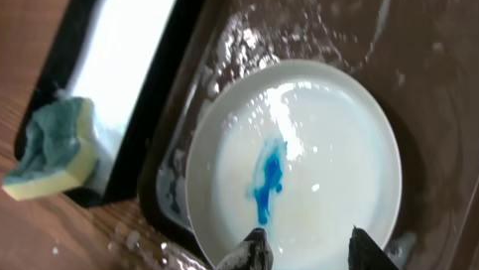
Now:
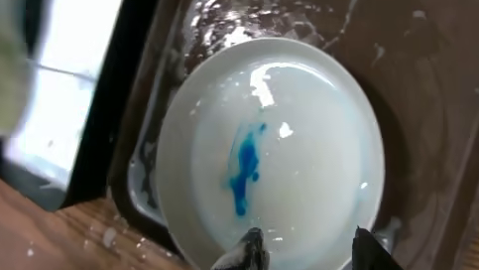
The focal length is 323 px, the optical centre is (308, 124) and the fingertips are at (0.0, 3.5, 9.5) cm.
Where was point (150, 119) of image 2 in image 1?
[181, 131]
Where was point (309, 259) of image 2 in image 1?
[326, 269]
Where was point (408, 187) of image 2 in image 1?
[423, 204]
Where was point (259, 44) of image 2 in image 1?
[288, 65]
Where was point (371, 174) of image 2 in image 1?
[389, 190]
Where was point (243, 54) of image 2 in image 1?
[273, 74]
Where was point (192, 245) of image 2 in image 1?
[215, 250]
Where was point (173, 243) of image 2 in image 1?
[194, 248]
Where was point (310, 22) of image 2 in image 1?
[337, 48]
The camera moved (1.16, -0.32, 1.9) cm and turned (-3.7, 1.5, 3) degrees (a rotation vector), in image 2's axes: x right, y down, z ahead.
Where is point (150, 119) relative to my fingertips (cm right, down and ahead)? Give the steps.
In image 1: (181, 131)
Lens distortion: small
Without the rotation = (181, 131) rotated by (3.7, -1.5, -3) degrees = (171, 117)
Shift in x = 171 - 150 = 21 px
Pixels from centre = 171 - 308 = -137 px
Depth = (focal length × move right - pixels from centre × move ahead) / shift = (323 × 1.16 - (-137) × 1.9) / 21 = (374.68 - (-260.3)) / 21 = 634.98 / 21 = 30.2 cm
Right of the camera = (x - centre x) × depth / focal length = (150 - 308) × 30.2 / 323 = -14.8 cm
Down from the camera = (y - centre y) × depth / focal length = (119 - 124) × 30.2 / 323 = -0.5 cm
From the fingertips = (right, down, depth) - fingertips = (-14.8, -0.5, 30.2) - (0.0, 3.5, 9.5) = (-14.8, -4.0, 20.7) cm
Between the fingers? no
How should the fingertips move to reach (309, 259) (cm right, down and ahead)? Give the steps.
In image 1: (326, 269)
Lens distortion: small
Without the rotation = (326, 269) rotated by (3.7, -1.5, -3) degrees = (324, 244)
Shift in x = 324 - 309 = 15 px
Pixels from centre = 324 - 308 = 16 px
Depth = (focal length × move right - pixels from centre × move ahead) / shift = (323 × 1.16 - 16 × 1.9) / 15 = (374.68 - 30.4) / 15 = 344.28 / 15 = 23.0 cm
Right of the camera = (x - centre x) × depth / focal length = (309 - 308) × 23.0 / 323 = 0.1 cm
Down from the camera = (y - centre y) × depth / focal length = (259 - 124) × 23.0 / 323 = 9.6 cm
From the fingertips = (right, down, depth) - fingertips = (0.1, 9.6, 23.0) - (0.0, 3.5, 9.5) = (0.1, 6.1, 13.5) cm
Between the fingers? no
